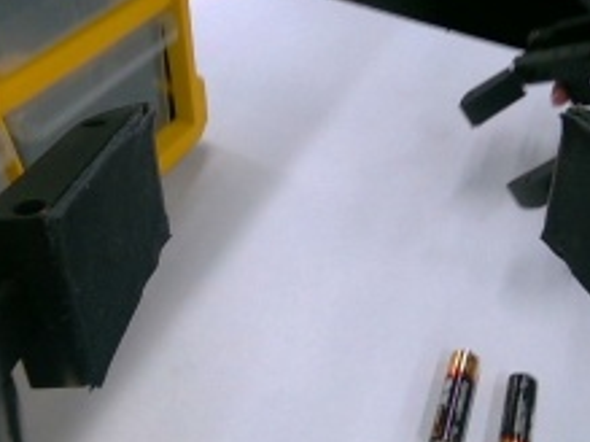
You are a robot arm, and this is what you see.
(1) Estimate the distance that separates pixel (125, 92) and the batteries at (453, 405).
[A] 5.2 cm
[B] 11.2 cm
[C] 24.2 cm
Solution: C
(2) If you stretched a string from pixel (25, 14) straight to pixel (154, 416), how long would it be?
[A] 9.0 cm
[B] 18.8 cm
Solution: B
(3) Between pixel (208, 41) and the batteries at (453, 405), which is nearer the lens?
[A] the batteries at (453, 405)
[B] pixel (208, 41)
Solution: A
